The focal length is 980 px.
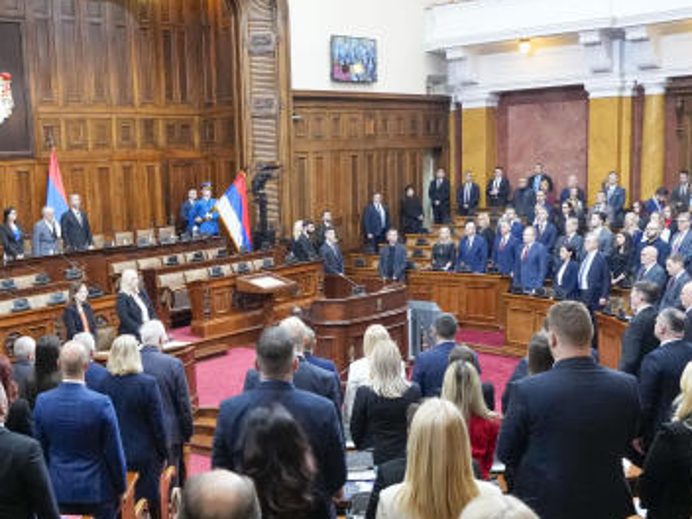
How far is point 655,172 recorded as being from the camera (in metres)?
16.4

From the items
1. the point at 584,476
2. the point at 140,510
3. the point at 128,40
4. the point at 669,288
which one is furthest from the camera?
the point at 128,40

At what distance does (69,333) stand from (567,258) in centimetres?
627

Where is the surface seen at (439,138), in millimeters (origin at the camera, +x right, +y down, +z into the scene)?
(1614, -2140, 18563)

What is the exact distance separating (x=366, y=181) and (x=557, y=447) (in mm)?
13446

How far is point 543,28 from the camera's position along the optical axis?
16.4 m

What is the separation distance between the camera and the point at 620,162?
16609 millimetres

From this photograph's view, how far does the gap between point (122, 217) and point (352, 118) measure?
423 cm

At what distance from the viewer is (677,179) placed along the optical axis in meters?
16.2

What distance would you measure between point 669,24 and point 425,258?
4.92 metres

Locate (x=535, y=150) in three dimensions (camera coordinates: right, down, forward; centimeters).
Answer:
(317, -181, 1777)

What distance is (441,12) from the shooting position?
700 inches

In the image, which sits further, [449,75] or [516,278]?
[449,75]

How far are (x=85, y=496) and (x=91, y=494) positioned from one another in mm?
29

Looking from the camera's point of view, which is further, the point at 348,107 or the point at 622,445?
the point at 348,107

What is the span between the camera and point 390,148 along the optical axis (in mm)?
17437

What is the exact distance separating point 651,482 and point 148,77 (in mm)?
12599

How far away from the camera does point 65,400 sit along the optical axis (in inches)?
168

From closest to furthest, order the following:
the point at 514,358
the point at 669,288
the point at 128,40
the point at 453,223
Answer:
the point at 669,288, the point at 514,358, the point at 128,40, the point at 453,223

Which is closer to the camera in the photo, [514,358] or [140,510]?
[140,510]

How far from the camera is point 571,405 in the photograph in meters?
3.66

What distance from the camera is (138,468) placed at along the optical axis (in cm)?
522

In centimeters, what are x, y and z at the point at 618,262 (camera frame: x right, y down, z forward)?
(324, 8, 1248)
